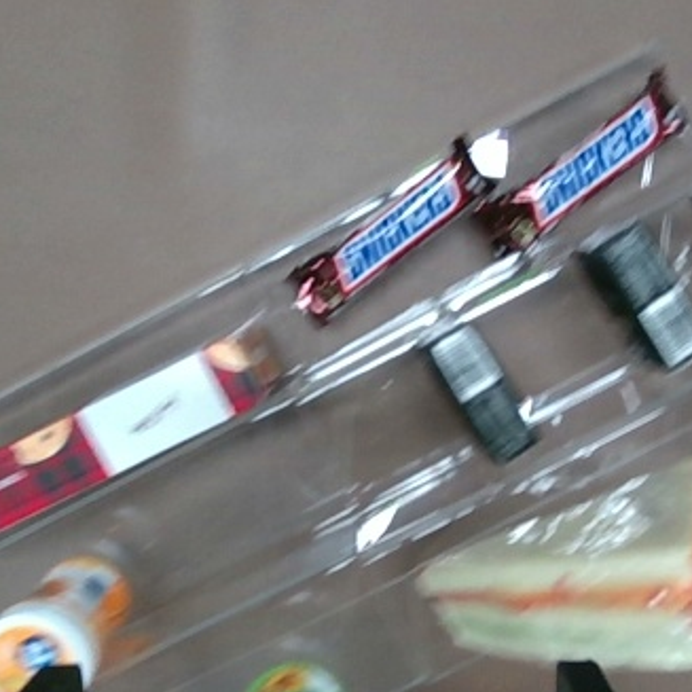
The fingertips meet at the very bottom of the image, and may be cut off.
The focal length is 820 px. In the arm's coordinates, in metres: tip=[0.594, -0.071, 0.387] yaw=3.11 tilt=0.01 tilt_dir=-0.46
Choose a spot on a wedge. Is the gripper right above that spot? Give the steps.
Wedge: pixel (602, 568)
Going straight down, the gripper lands at: (372, 397)
Offset right in the picture ~ 0.096 m
Offset up in the picture ~ -0.042 m
Picture right, in the arm's axes = (cos(yaw), sin(yaw)) = (cos(3.11), sin(3.11)) = (-1.000, 0.032)
Picture up, in the arm's axes = (-sin(yaw), cos(yaw)) = (-0.032, -1.000)
Move = offset right * picture right + offset up * picture up = 0.096 * (-1.000, 0.032) + (-0.042) * (-0.032, -1.000) = (-0.095, 0.045) m
Goal = tip + move = (0.594, -0.071) + (-0.095, 0.045) = (0.499, -0.026) m
Length of the move = sqrt((-0.095)**2 + 0.045**2) = 0.105 m
Lined up (within 0.02 m)? 0.105 >= 0.02, so no
